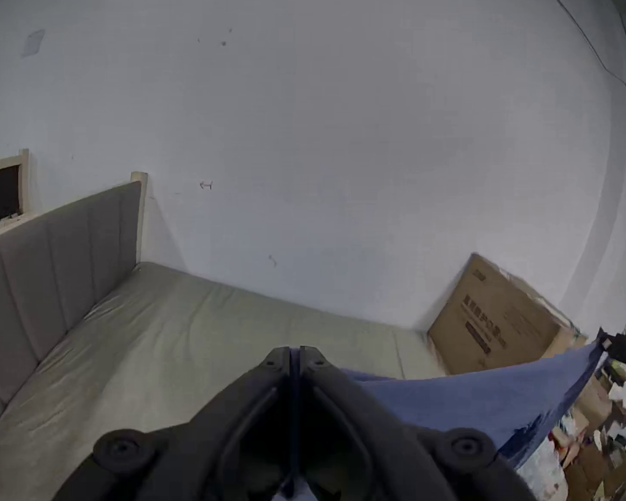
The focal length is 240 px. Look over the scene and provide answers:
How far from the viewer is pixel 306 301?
3.576 ft

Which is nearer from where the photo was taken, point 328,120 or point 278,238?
point 328,120

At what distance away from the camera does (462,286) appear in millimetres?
1115

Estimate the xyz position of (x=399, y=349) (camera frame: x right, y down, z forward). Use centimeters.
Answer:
(39.9, 44.6, 101.7)

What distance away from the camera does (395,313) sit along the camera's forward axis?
3.837 feet

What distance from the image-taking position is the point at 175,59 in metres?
0.637

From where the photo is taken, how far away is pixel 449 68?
729 millimetres

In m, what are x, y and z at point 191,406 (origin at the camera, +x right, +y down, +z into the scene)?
(-0.291, 0.387, 0.476)

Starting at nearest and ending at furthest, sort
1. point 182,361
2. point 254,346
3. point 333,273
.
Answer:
point 182,361 → point 254,346 → point 333,273

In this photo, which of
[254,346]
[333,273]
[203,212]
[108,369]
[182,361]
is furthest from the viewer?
[333,273]

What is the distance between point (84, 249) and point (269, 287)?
739mm

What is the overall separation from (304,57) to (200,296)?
3.213ft

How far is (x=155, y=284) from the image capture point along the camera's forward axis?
32.54 inches

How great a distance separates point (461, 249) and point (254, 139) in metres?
1.046

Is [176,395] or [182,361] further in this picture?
[182,361]

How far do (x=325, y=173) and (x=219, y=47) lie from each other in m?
0.634

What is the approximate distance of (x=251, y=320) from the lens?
2.849ft

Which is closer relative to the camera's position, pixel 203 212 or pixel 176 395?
pixel 176 395

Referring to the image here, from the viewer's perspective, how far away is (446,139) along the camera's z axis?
2.813ft

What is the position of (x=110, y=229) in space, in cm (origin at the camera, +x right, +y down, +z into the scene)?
(-66.9, -7.0, 62.5)

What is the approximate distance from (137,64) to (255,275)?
1.042m

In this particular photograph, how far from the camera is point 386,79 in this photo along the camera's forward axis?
751mm

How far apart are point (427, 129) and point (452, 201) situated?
33.0cm
